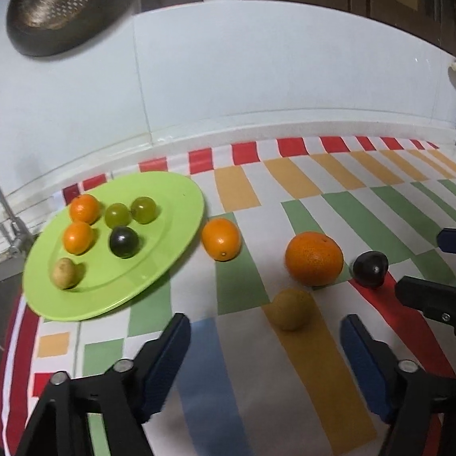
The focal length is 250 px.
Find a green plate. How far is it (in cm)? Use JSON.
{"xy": [172, 204], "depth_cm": 24.1}
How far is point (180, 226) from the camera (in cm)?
20.8
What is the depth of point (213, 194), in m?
0.27
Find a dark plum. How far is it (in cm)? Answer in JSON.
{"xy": [370, 269], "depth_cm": 16.3}
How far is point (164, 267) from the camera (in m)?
0.17
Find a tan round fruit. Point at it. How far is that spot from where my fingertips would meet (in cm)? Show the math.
Where the fingertips would meet: at (264, 317), depth ≈ 13.1 cm
Tan round fruit: at (291, 309), depth ≈ 14.3 cm
Forward = object depth - fingertip depth = 14.3 - 13.1 = 1.2 cm
Right of the fingertips ≈ 1.6 cm
Down from the fingertips ≈ -0.1 cm
Straight-line distance = sqrt(forward^2 + right^2 + down^2) = sqrt(1.2^2 + 1.6^2 + (-0.1)^2) = 2.0 cm
